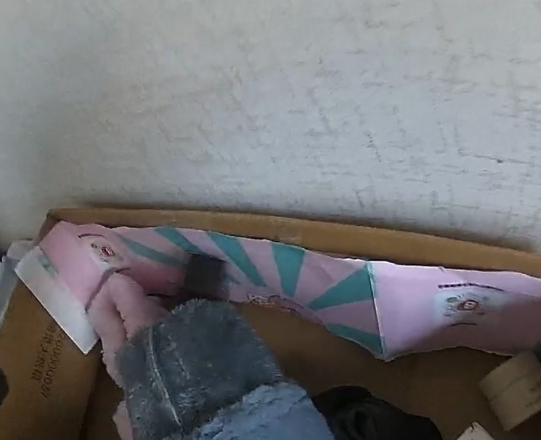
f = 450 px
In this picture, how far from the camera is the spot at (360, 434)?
about 0.177 metres

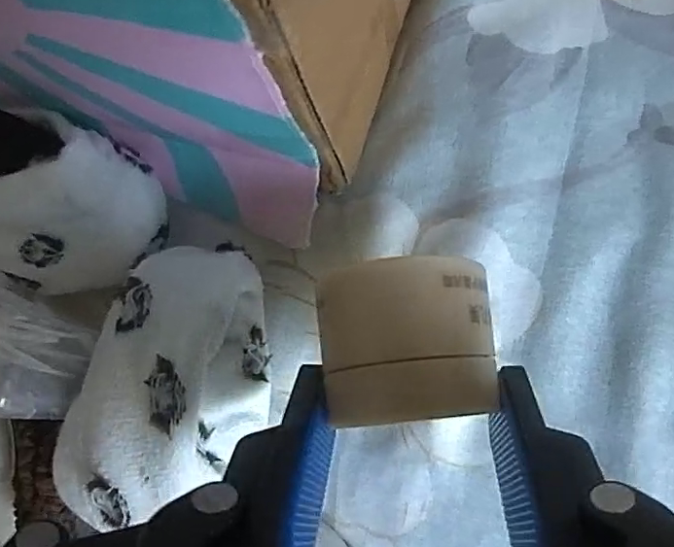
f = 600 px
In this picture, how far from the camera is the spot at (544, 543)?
about 0.068 metres

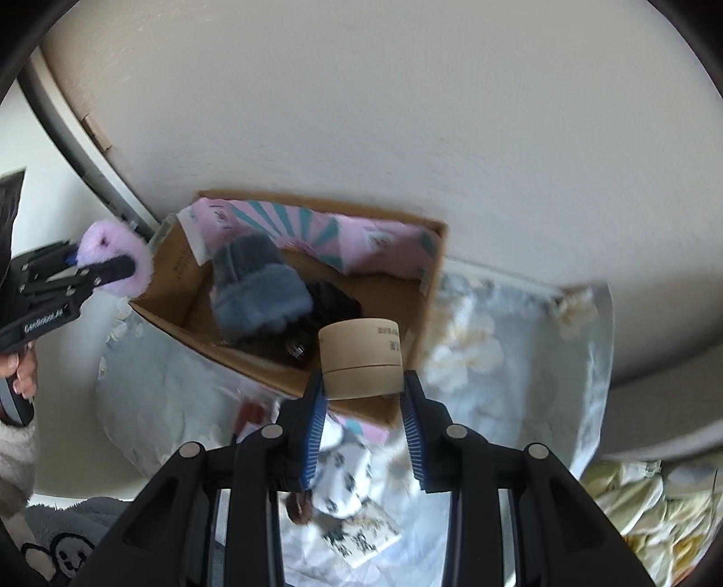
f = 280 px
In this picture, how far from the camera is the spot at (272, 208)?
about 0.275 metres

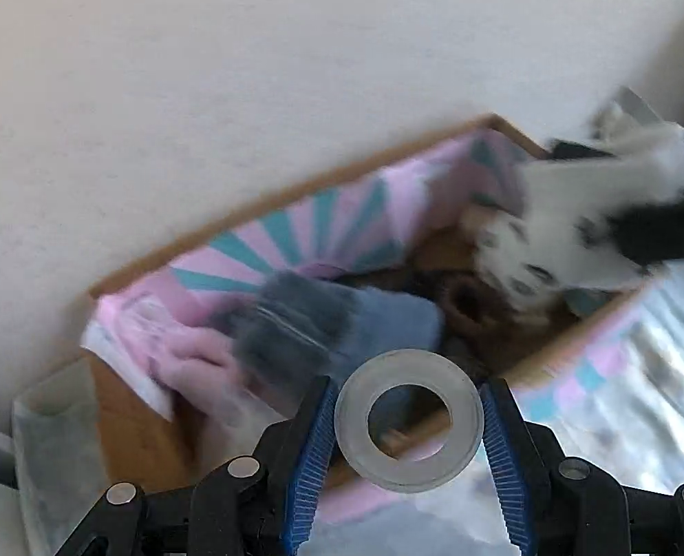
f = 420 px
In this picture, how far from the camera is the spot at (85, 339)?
about 0.231 metres

